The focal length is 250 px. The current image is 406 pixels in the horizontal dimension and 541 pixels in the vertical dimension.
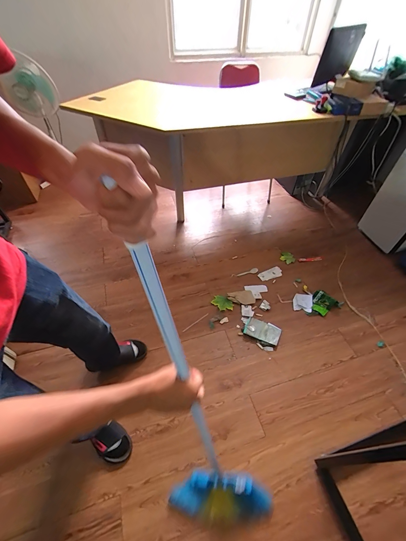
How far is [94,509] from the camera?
89.0 cm

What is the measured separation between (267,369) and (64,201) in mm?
1980

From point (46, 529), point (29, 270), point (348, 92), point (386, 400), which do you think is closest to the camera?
point (29, 270)

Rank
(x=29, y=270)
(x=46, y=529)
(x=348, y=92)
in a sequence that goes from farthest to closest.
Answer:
(x=348, y=92) > (x=46, y=529) > (x=29, y=270)

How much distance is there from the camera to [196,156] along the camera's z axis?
174.3 centimetres

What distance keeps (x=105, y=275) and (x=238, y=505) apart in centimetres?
134.4

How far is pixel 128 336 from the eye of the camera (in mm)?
1331

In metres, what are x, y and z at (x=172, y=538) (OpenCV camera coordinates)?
(-0.107, 0.929, 0.852)

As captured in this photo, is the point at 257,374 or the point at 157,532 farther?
the point at 257,374

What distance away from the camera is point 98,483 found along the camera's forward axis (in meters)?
0.934

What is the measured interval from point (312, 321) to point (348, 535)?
824 mm

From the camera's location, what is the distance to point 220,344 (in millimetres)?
1296

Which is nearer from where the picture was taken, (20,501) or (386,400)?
(20,501)

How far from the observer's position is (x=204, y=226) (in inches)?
78.33

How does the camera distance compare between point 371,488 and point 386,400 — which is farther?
point 386,400

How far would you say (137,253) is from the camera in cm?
27.7

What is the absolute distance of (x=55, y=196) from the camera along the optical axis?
204.9 cm

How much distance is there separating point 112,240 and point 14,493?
1.472m

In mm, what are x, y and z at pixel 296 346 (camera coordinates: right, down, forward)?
(486, 393, 1272)

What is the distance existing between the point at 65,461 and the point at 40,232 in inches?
64.48

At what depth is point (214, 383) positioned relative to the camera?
3.844 feet

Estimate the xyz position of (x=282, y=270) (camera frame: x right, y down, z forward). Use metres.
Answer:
(0.525, 0.003, 1.613)

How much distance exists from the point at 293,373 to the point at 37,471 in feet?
3.733
